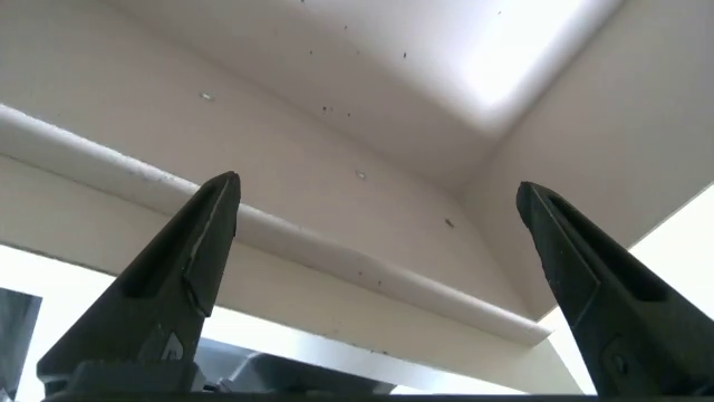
Question: distance camera pixel (418,134)
Give it in cm. Answer in a sentence.
Answer: Relative to the camera, pixel (418,134) sits at a depth of 28.0 cm.

Question: I'd like the distance from the camera to pixel (418,372). Give it in cm. Answer in a sentence.
Answer: Relative to the camera, pixel (418,372) sits at a depth of 15.9 cm.

Question: I want the one farther from the camera, pixel (472,356) or pixel (579,251). Answer in a sentence.
Answer: Between pixel (579,251) and pixel (472,356), the one that lies farther from the camera is pixel (472,356).

Question: Give me the range from the camera to pixel (273,212). Give it in cm. Answer in a sentence.
Answer: The camera sees pixel (273,212) at a depth of 15.6 cm.

